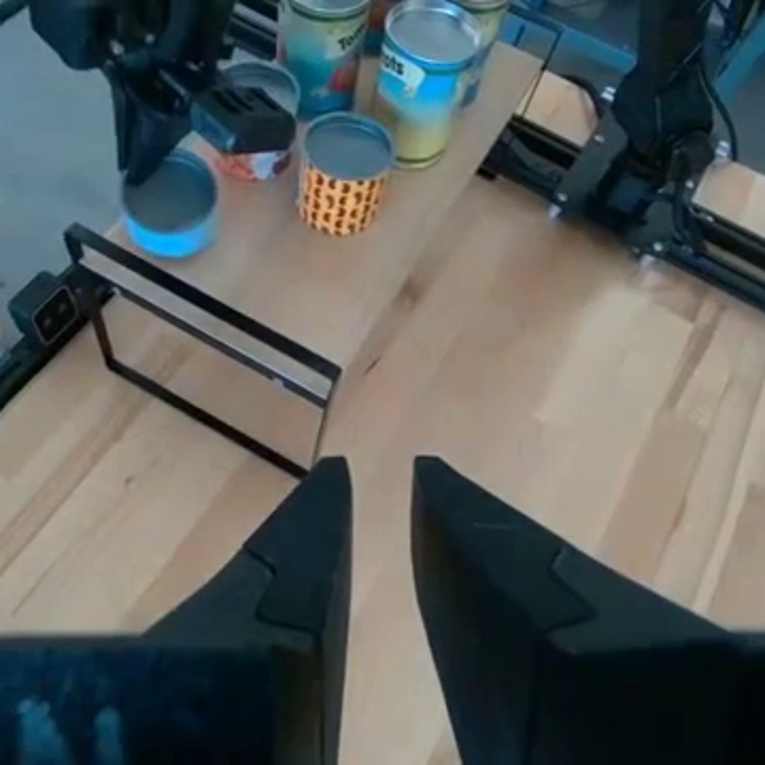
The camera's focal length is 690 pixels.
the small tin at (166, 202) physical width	7 cm
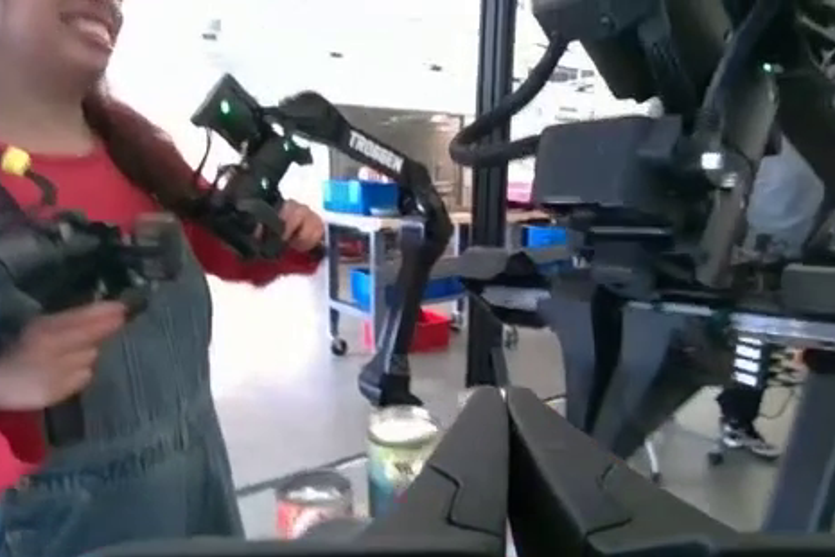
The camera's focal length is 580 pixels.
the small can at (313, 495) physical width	6 cm
